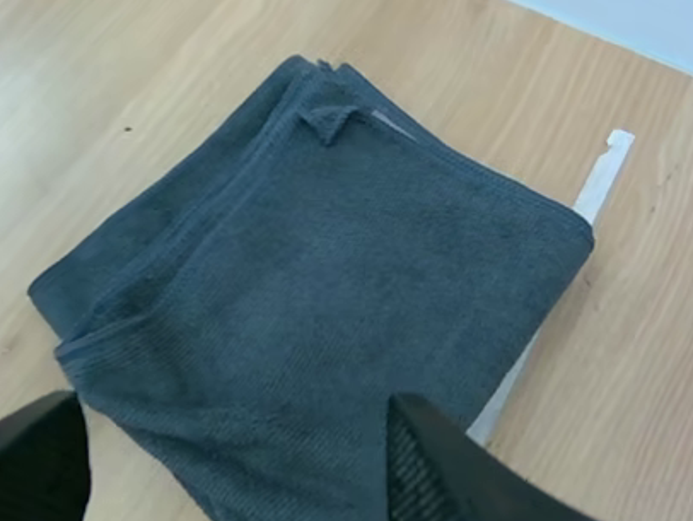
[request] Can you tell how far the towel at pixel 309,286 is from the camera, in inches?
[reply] 12.3 inches.
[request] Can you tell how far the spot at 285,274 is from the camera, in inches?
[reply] 12.4 inches.
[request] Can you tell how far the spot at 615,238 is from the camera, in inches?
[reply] 13.4 inches.
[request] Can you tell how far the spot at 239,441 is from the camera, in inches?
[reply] 10.6 inches.
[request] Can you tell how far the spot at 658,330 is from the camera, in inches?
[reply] 12.6 inches.
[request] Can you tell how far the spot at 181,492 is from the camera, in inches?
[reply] 11.2 inches.
